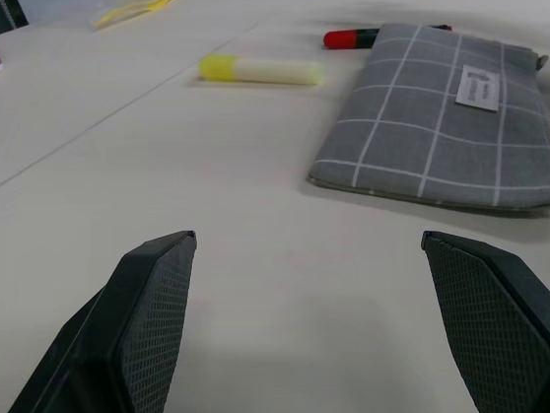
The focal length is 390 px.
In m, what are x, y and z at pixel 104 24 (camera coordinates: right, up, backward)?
(-0.264, 0.284, -0.605)

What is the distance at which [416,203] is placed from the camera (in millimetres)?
218

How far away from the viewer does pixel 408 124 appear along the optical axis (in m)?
0.243

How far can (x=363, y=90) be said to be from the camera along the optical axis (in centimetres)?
28.0

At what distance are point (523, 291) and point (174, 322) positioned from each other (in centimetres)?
6.7

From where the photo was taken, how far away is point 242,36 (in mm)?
511

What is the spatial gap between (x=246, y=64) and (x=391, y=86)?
145 millimetres

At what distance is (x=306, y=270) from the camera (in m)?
0.181

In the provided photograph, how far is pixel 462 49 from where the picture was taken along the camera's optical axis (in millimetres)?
317

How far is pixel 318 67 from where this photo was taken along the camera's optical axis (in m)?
0.356

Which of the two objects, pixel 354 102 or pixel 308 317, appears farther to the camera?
pixel 354 102

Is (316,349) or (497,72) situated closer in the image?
(316,349)

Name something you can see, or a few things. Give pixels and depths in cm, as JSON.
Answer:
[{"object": "pouch", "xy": [442, 111], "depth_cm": 25.0}]

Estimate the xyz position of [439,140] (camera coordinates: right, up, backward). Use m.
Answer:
(0.098, 0.039, -0.234)

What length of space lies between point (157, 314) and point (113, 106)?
0.337 meters

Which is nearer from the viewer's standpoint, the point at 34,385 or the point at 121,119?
the point at 34,385

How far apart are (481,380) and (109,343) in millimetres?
68

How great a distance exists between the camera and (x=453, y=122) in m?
0.244
